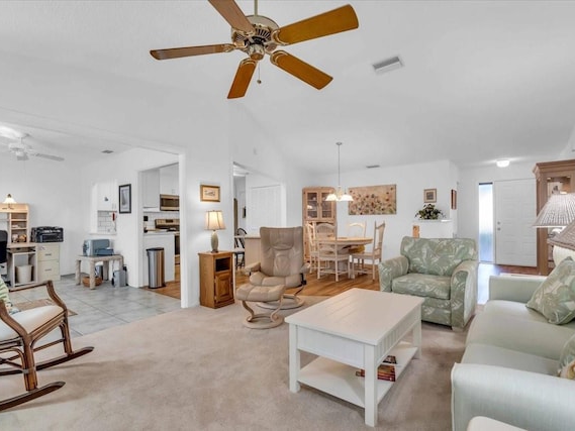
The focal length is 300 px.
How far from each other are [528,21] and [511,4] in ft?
1.15

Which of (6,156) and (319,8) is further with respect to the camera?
(6,156)

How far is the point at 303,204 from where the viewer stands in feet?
24.7

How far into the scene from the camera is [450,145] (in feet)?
18.6

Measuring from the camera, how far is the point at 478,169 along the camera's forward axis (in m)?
7.42

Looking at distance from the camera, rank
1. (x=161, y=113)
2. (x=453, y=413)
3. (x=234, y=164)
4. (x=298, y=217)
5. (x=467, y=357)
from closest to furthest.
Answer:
(x=453, y=413), (x=467, y=357), (x=161, y=113), (x=234, y=164), (x=298, y=217)

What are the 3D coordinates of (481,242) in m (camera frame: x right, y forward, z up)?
(4.78, 7.58, -0.68)

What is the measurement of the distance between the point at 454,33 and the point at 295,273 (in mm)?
3050

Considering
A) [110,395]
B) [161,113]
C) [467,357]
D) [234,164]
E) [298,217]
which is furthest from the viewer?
[298,217]

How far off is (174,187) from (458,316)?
672cm

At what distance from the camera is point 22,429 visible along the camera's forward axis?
1.66 metres

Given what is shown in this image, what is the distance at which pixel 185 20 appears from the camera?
2.49 meters

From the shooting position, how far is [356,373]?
2075mm

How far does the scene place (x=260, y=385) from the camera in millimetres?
2111

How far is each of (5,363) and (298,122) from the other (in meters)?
4.74

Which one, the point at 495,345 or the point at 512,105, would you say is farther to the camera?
the point at 512,105

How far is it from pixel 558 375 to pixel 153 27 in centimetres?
347

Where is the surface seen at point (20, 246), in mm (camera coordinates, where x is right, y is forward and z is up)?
(-4806, 5198, -564)

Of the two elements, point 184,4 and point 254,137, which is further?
point 254,137

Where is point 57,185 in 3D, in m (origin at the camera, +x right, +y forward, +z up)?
(-4.87, 6.12, 0.64)

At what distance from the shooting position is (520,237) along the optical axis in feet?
23.1

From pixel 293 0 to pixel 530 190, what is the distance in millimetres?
7187

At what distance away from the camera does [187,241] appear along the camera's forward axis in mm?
4018
